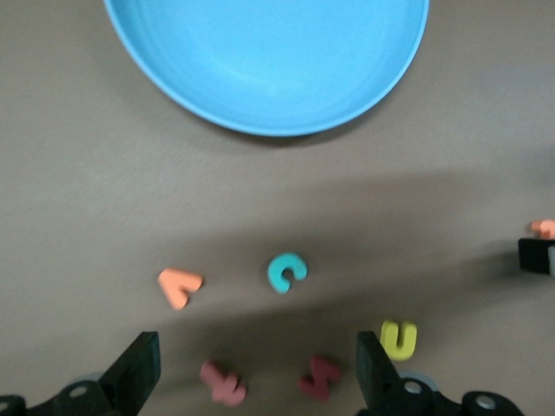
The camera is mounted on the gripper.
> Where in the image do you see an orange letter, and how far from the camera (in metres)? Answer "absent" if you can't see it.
column 179, row 287, 0.211 meters
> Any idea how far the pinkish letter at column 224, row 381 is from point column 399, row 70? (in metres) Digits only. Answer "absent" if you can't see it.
0.226
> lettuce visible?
no
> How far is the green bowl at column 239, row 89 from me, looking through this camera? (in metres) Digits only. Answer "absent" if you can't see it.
absent
